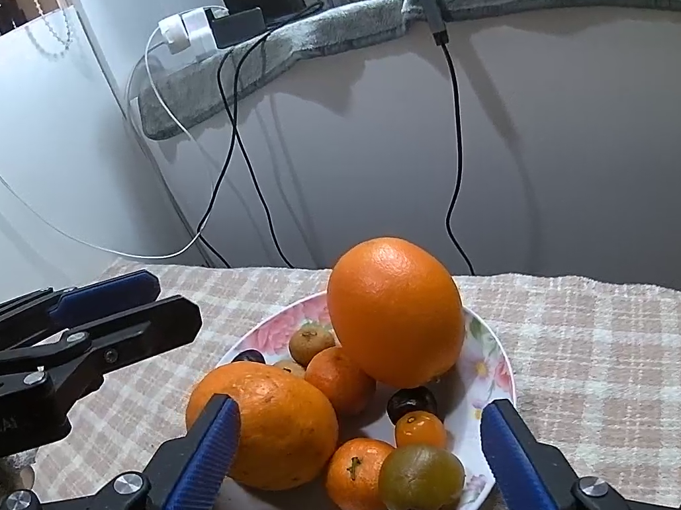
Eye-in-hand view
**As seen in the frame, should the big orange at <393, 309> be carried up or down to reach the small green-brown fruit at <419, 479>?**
down

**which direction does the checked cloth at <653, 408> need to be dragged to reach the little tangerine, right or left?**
left

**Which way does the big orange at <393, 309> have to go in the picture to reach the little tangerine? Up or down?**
down

